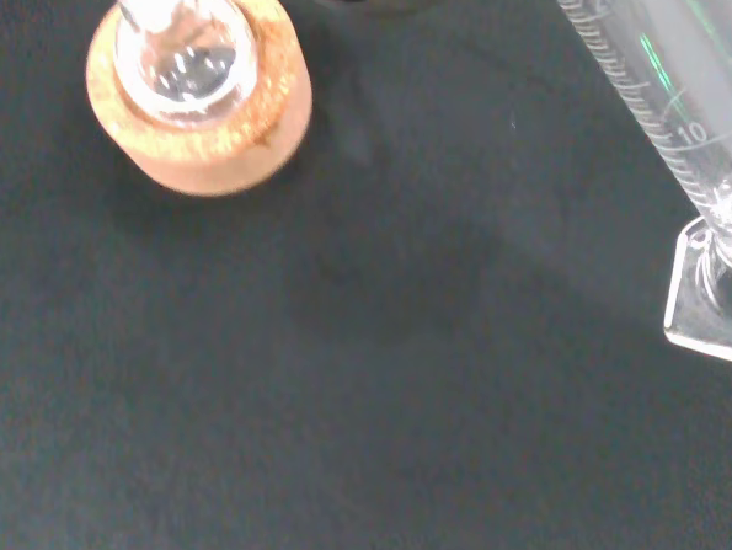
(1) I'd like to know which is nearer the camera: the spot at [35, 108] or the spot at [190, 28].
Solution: spot at [190, 28]
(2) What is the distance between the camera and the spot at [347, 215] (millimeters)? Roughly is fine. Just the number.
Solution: 289
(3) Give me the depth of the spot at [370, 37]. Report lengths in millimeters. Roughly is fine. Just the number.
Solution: 309
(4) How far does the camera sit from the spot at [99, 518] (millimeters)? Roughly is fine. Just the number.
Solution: 265
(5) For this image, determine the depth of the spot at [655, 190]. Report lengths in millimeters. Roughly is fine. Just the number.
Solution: 280
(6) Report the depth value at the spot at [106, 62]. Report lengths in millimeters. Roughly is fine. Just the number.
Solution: 277
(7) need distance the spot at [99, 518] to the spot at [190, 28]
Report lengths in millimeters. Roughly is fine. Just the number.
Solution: 172
